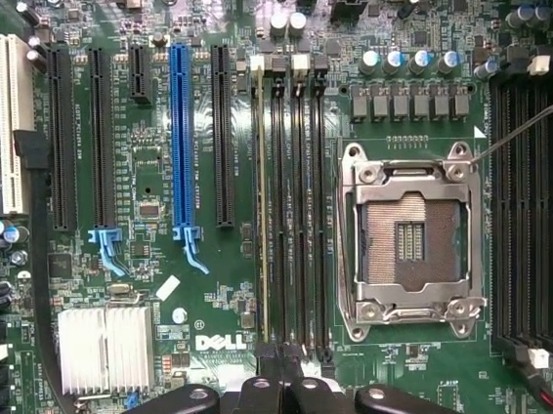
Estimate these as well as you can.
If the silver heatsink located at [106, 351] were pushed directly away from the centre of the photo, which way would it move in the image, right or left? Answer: Left
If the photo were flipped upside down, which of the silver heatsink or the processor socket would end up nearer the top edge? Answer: The silver heatsink
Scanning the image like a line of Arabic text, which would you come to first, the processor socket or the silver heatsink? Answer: The processor socket
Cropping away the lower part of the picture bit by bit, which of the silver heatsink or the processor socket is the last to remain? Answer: The processor socket
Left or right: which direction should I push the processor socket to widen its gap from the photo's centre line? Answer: Right
